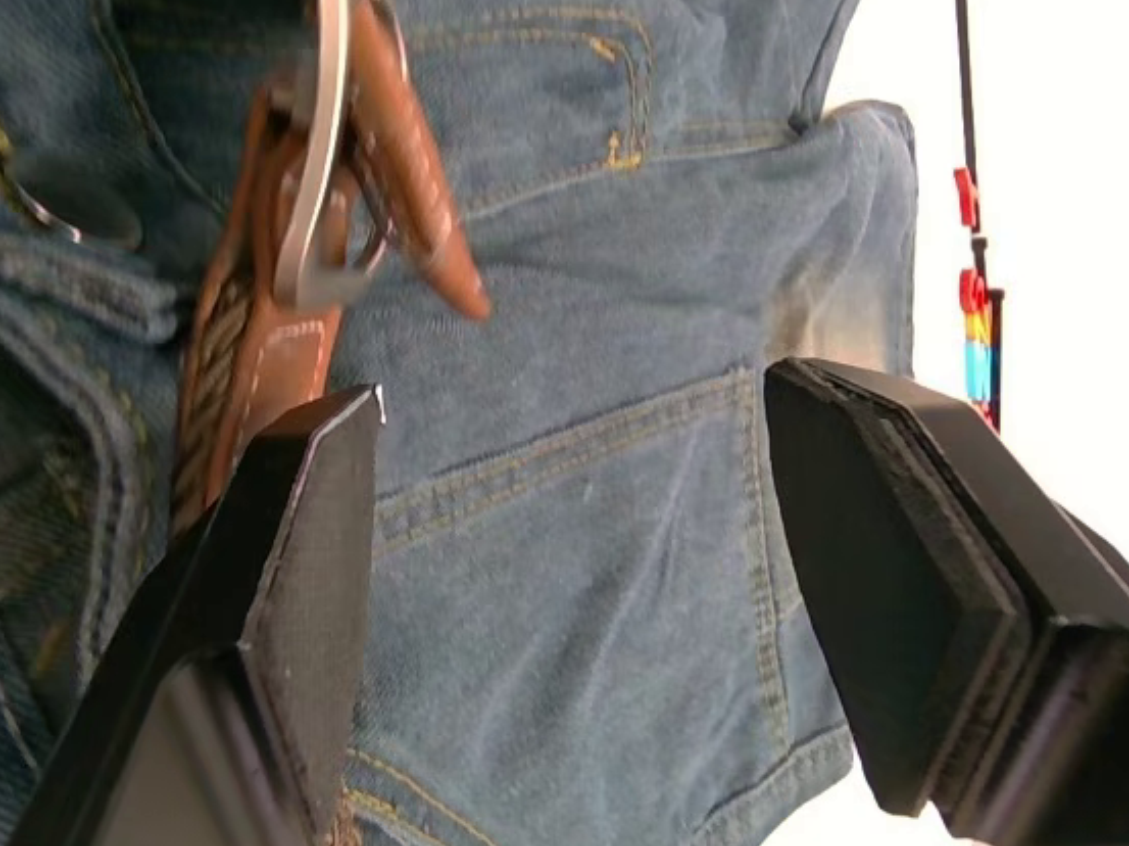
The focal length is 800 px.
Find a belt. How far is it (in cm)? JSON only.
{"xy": [337, 131], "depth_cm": 9.9}
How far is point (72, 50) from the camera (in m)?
0.11
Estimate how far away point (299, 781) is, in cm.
6.6
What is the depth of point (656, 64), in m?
0.24
